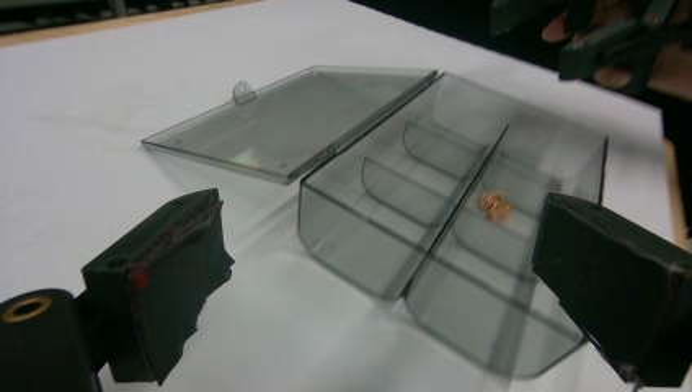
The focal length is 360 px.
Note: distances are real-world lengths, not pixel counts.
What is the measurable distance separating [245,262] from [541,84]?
40.8cm

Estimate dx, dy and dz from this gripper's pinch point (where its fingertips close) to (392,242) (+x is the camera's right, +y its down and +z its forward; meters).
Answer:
(0.009, 0.011, 0.028)

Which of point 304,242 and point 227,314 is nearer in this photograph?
point 227,314

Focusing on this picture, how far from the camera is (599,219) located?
72 millimetres

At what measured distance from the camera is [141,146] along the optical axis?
0.23 metres

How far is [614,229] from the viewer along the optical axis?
68mm

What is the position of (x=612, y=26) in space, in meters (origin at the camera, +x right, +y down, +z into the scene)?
(0.153, -0.097, 0.202)

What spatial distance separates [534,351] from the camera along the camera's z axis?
5.19 inches

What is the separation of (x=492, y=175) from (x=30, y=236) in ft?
0.90

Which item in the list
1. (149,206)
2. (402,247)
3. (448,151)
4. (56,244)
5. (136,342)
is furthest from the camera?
(448,151)

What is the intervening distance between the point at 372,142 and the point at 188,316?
156mm

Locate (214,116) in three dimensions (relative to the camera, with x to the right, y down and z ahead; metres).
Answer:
(-0.098, -0.059, 0.263)

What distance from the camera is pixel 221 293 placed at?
16.0 cm

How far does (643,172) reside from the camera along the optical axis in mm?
301

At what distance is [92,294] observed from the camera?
0.06 meters

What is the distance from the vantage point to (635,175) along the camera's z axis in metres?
0.29

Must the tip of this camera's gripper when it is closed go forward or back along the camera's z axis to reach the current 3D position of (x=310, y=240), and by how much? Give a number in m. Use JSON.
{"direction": "forward", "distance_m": 0.060}

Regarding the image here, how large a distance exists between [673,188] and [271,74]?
35.8 centimetres

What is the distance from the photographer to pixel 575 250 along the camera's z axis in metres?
0.07

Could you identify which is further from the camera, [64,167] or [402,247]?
[64,167]

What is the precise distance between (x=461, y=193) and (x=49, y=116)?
10.97 inches

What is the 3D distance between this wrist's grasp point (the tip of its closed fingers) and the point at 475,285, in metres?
0.05

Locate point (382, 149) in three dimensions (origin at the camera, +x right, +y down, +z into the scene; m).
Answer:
(0.024, -0.031, 0.233)

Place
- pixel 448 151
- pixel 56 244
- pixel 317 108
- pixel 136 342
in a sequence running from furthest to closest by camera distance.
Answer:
pixel 317 108, pixel 448 151, pixel 56 244, pixel 136 342

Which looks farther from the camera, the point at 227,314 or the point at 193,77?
the point at 193,77

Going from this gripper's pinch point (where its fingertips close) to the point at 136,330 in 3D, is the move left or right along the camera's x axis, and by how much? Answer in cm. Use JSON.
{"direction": "left", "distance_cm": 4.5}

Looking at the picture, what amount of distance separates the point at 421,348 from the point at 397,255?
46 mm
